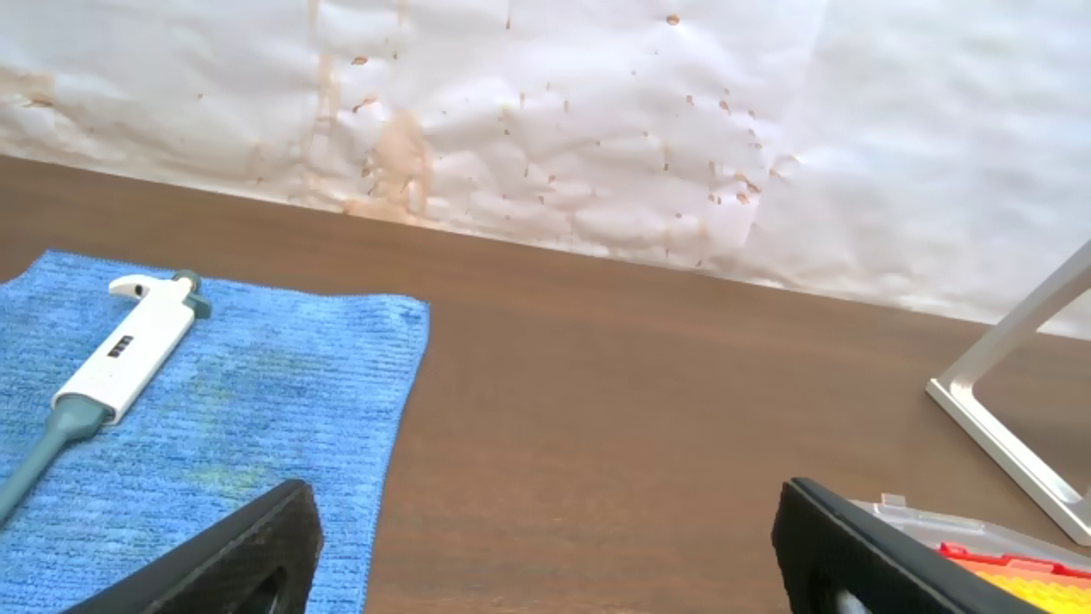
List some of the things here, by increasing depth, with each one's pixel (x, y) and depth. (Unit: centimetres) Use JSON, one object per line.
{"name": "white and gray pipette", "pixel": [104, 388], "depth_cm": 29.6}
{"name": "blue towel", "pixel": [268, 389], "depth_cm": 34.5}
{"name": "clear plastic box", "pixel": [931, 529], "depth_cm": 34.7}
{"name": "white metal stand", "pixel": [953, 391], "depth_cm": 48.0}

